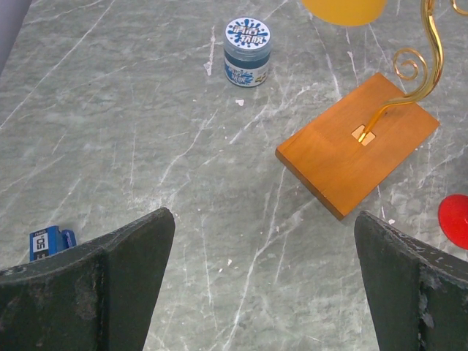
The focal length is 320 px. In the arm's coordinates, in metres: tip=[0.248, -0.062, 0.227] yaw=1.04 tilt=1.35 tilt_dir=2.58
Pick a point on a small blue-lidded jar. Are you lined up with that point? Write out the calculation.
Small blue-lidded jar: pixel (248, 33)
Spot straight below the gripper: (245, 282)
Offset right in the picture ≈ -0.016 m
Offset up in the picture ≈ 0.299 m
Picture right, in the arm's axes = (cos(yaw), sin(yaw)) = (cos(1.04), sin(1.04)) = (0.506, 0.862)
Picture up, in the arm's axes = (-sin(yaw), cos(yaw)) = (-0.862, 0.506)
Move = offset right · picture right + offset up · picture up = -0.016 · (0.506, 0.862) + 0.299 · (-0.862, 0.506) = (-0.266, 0.138) m
Goal = tip + move = (0.248, -0.062) + (-0.266, 0.138) = (-0.018, 0.076) m
Distance to move = √((-0.266)² + 0.138²) = 0.300 m
Lined up (within 0.02 m)? 0.300 ≥ 0.02, so no
